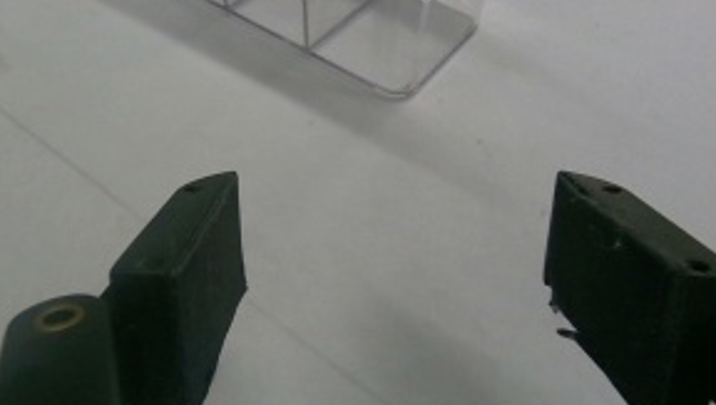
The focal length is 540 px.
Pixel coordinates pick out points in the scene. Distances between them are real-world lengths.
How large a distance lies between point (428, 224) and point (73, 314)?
0.362 ft

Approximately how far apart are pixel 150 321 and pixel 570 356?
110 millimetres

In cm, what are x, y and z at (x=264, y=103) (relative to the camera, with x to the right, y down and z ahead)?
(-3.2, -3.5, 18.6)

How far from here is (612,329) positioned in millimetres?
82

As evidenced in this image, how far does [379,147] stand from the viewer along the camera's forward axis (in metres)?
0.18

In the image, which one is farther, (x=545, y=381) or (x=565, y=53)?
(x=565, y=53)

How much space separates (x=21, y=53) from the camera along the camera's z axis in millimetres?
197

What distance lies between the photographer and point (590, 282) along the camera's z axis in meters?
0.09

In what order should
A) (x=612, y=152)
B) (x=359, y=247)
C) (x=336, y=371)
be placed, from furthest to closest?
(x=612, y=152), (x=359, y=247), (x=336, y=371)

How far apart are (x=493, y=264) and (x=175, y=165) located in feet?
0.33

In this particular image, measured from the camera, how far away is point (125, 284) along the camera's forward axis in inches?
2.65

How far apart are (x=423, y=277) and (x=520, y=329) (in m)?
0.03

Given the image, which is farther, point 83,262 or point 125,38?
point 125,38

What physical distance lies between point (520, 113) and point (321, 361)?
10.9 cm

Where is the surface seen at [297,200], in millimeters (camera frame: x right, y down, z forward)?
(-18, -1, 163)

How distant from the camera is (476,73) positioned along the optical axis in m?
0.20

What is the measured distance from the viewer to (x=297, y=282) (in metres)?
0.15

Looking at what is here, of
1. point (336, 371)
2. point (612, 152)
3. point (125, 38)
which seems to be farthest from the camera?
point (125, 38)

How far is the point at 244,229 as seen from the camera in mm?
157

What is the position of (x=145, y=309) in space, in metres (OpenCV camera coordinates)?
(-0.027, 0.013, 0.068)

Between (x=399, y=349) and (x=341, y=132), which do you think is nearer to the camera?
(x=399, y=349)

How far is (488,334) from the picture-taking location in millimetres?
142

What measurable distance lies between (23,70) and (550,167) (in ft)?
0.62
